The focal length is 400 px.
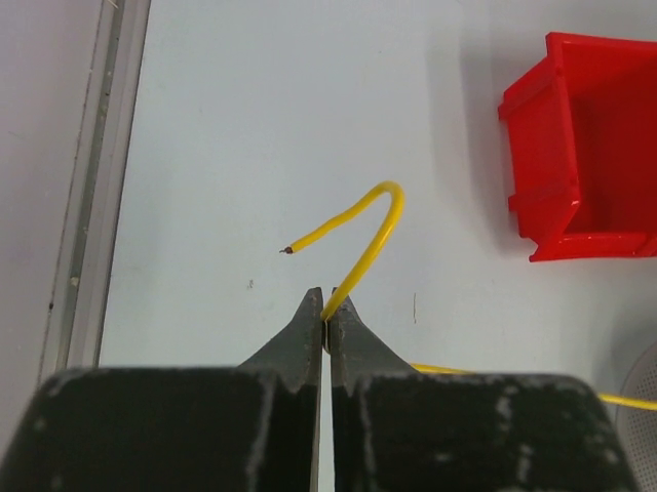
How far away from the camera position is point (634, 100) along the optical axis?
0.36 metres

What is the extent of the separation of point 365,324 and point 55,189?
27.0 centimetres

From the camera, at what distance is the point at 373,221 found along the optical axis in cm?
34.5

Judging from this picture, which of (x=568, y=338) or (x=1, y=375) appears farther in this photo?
(x=568, y=338)

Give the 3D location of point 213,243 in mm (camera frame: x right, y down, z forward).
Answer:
(-94, -5, 317)

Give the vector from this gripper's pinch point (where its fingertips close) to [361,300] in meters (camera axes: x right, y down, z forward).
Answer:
(0.027, 0.025, 0.185)

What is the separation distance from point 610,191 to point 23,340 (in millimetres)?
514

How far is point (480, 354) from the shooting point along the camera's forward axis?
13.72 inches

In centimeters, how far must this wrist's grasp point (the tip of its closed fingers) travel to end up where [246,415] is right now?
11.6

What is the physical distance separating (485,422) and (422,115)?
0.37m

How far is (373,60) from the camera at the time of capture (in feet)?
1.20

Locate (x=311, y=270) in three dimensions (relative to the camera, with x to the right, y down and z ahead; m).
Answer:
(-0.017, 0.017, 0.329)

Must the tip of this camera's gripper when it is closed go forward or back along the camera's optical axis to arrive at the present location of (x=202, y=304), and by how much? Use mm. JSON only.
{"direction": "forward", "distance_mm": 160}

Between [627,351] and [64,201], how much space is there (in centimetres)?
51.7

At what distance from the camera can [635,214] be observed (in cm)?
36.0

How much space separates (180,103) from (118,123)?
0.05 m

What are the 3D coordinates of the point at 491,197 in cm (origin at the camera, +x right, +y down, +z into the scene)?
(14.7, -4.8, 37.0)

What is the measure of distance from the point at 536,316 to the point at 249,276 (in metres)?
0.26

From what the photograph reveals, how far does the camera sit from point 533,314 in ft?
1.19

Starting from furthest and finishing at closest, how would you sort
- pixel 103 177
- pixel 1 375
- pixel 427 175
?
pixel 427 175
pixel 103 177
pixel 1 375

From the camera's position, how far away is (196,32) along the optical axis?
1.102 feet

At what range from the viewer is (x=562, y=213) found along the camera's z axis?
1.013 ft

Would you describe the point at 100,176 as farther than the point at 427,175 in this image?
No

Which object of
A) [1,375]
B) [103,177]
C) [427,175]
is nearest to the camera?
[1,375]

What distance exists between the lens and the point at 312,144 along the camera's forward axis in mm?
343

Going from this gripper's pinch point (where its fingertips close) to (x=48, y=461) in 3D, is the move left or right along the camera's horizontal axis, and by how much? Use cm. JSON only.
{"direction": "left", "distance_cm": 2.0}

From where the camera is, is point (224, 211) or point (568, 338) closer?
point (224, 211)
